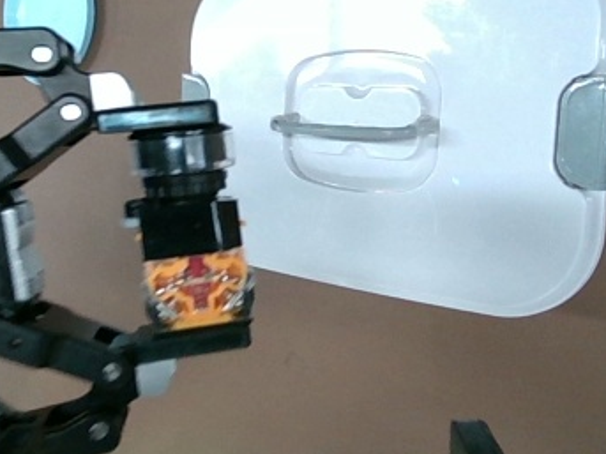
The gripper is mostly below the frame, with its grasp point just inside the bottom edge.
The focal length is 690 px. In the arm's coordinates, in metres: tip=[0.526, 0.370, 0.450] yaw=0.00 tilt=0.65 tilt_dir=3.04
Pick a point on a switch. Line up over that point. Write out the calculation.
Switch: at (196, 262)
Spot straight below the gripper: (575, 262)
Error right in the image ~ -0.053 m
Error up in the image ~ 0.032 m
Image right, in the arm's axes = (cos(yaw), sin(yaw)) = (cos(0.00), sin(0.00)) = (1.000, 0.000)
Image up, in the arm's axes = (-sin(yaw), cos(yaw)) = (0.000, 1.000)
Move = error right * image right + error up * image up = -0.053 * (1.000, 0.000) + 0.032 * (0.000, 1.000) = (-0.053, 0.032) m
Target = tip + move = (0.526, 0.370) + (-0.053, 0.032) = (0.473, 0.402) m
Distance to move = sqrt((-0.053)**2 + 0.032**2) = 0.062 m
Lined up to begin with (within 0.02 m)? 0.062 >= 0.02, so no
